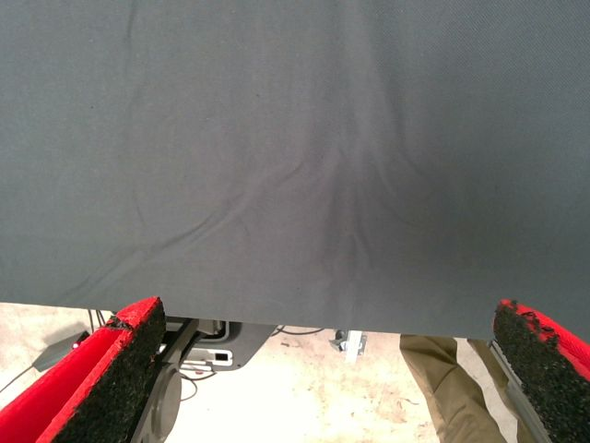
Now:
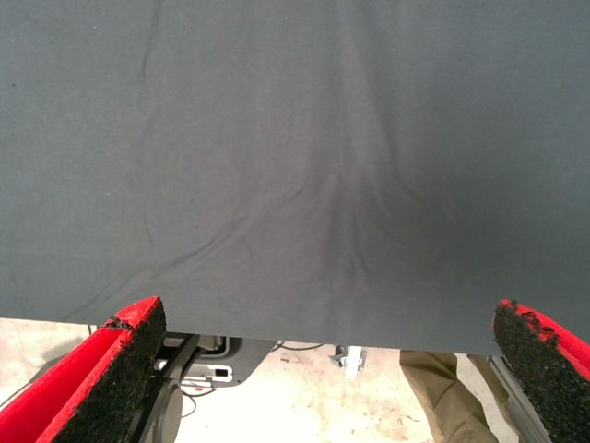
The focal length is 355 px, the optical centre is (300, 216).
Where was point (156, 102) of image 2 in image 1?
[143, 70]
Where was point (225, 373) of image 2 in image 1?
[225, 357]
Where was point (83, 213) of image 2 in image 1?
[69, 191]
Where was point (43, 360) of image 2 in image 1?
[45, 344]
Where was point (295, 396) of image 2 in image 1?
[295, 380]
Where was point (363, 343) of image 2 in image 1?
[364, 328]
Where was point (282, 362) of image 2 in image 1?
[282, 346]
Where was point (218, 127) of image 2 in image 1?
[210, 98]
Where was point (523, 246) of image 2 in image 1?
[535, 227]
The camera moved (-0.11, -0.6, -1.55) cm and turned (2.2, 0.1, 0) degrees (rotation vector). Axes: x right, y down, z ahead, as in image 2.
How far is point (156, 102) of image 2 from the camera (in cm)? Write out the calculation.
Same point in image 1: (143, 70)
Lens distortion: small
Without the rotation = (143, 70) rotated by (-2.2, -0.1, 0) degrees = (145, 86)
Disparity in y = 86 − 102 = -16 px
Pixels from centre = 86 − 216 = -130 px
Depth = (focal length × move down − pixels from centre × move ahead) / disparity = (355 × (-0.6) − (-130) × (-1.55)) / (-16) = (-213 − 201.5) / (-16) = -414.5 / (-16) = 25.9 cm
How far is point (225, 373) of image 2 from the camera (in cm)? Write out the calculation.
Same point in image 1: (225, 357)
Lens distortion: small
Without the rotation = (225, 357) rotated by (-2.2, -0.1, 0) degrees = (223, 373)
Disparity in x = 223 − 225 = -2 px, too small to triangulate
Estimated depth ≈ 104.3 cm
